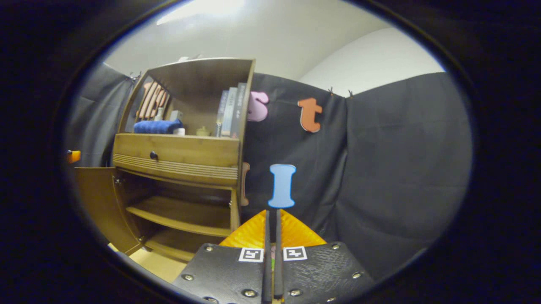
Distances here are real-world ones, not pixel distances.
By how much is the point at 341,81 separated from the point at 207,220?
6.044 feet

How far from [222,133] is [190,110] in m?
0.403

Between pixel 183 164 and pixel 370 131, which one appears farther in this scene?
pixel 370 131

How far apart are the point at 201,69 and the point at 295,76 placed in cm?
229.8

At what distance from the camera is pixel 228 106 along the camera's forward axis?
48.8 centimetres

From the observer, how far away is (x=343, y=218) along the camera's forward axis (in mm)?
749

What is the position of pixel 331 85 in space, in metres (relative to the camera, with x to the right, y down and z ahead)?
(0.782, -1.004, 1.363)

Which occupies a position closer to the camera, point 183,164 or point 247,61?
point 183,164

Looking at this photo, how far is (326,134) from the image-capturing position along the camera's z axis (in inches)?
34.21

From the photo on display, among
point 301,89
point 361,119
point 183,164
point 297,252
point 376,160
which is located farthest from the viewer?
point 301,89

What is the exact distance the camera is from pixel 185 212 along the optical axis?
48.9 centimetres

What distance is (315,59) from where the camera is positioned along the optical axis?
5.243 feet

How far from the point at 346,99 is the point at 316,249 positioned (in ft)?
3.823

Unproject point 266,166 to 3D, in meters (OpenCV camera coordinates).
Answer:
(-0.023, 0.073, 0.771)

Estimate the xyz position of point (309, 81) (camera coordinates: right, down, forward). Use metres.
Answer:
(0.682, -1.471, 1.957)

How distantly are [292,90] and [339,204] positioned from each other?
3.215ft

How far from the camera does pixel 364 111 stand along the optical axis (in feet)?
2.335

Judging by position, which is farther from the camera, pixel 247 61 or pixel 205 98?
pixel 205 98

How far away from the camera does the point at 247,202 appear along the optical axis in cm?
72.8

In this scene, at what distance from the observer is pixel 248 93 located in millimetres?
418

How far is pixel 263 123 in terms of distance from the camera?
0.786 meters

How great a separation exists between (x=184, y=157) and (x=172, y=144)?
0.064 meters

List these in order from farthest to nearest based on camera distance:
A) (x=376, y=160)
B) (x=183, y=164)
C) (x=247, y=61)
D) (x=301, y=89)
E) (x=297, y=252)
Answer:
(x=301, y=89)
(x=376, y=160)
(x=247, y=61)
(x=183, y=164)
(x=297, y=252)
